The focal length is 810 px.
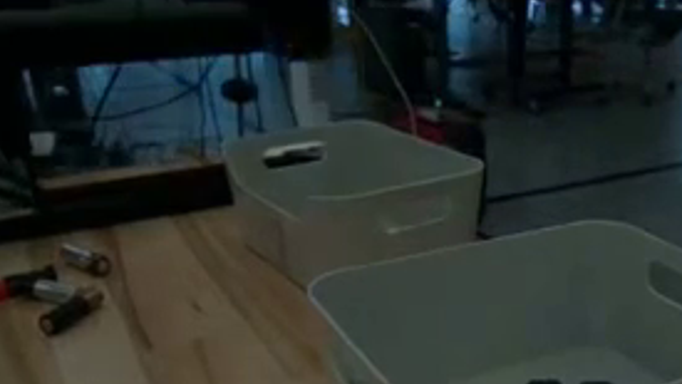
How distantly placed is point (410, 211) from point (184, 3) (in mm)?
645

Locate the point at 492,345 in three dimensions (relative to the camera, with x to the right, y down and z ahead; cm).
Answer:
(8.5, 8.6, 43.8)

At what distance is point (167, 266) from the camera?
644 mm

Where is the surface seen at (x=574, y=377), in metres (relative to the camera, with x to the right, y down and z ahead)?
(0.131, 0.104, 0.429)

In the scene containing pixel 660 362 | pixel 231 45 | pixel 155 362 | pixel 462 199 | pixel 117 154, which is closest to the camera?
pixel 660 362

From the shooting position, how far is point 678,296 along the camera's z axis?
0.404 metres

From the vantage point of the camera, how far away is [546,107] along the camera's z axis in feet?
14.254

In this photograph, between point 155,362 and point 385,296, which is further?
point 155,362

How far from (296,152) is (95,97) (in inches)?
18.25

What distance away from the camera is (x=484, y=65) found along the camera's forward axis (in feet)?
14.972

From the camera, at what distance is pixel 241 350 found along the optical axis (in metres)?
0.504

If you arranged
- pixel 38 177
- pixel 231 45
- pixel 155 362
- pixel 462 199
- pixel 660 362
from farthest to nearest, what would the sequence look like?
pixel 231 45
pixel 38 177
pixel 462 199
pixel 155 362
pixel 660 362

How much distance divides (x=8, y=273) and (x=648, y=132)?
3.692 metres

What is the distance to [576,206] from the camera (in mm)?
3041

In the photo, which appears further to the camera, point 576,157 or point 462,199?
point 576,157

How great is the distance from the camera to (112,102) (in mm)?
1101

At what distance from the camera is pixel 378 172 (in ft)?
2.319

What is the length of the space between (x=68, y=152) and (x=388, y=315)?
0.672 meters

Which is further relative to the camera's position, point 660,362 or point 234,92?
point 234,92

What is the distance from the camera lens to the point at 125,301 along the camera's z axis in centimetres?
58.8

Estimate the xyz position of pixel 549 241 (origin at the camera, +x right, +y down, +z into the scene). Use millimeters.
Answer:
(118, 27, 441)

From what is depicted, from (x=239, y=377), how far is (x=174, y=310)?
0.114 m

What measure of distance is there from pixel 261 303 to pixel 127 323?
0.282 ft
